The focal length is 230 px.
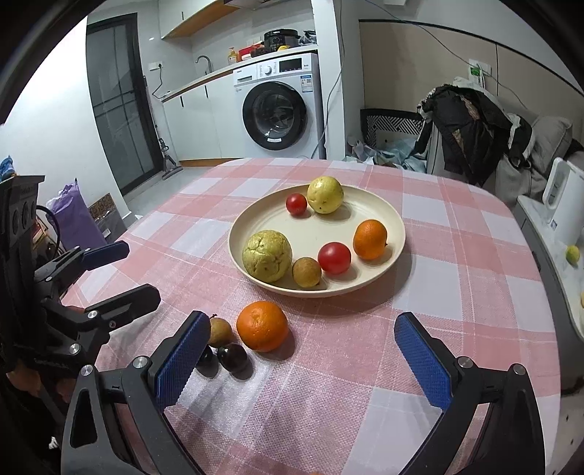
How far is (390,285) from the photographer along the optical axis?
0.20 meters

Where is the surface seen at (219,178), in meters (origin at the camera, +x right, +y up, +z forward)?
(-0.184, 0.164, 0.453)

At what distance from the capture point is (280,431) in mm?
115

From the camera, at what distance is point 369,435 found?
0.11 meters

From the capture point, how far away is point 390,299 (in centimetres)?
18.9

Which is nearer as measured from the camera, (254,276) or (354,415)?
(354,415)

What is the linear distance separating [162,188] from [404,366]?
223.7cm

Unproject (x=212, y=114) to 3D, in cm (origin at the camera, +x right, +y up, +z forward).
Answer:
(-74.9, 114.7, 148.7)

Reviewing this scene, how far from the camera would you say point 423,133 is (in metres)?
1.06

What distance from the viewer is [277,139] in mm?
1279

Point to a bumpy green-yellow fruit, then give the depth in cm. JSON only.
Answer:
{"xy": [268, 261], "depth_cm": 18.4}

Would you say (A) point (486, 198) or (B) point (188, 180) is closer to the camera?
(A) point (486, 198)

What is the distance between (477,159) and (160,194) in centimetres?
223.0

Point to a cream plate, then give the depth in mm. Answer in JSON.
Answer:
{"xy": [321, 233], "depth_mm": 264}

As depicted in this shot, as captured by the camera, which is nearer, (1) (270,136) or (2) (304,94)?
(2) (304,94)

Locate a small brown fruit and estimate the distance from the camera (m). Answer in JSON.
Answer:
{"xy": [221, 330], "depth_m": 0.159}

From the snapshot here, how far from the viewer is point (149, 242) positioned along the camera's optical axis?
302 millimetres

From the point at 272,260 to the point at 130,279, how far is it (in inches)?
8.82

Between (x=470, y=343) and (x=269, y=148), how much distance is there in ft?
4.84

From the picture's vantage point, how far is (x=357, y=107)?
1.26m
